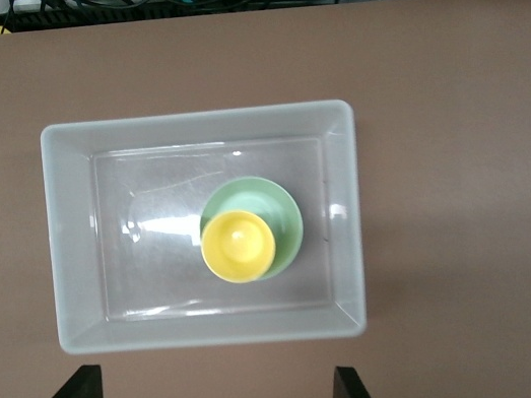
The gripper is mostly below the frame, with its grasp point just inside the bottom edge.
* **the cup at (237, 247) along-axis offset from fingertips:** 252 mm.
* **fingertip move to the bowl at (287, 216):** Right 64 mm, up 65 mm and forward 315 mm.
* **the cup at (237, 247) vertical displacement from fingertip boresight, wrist camera:** Up 35 mm.
* **the box at (68, 239) distance along gripper axis:** 283 mm.
* **horizontal and vertical fingertip correction for the box at (68, 239):** Left 187 mm and up 41 mm.
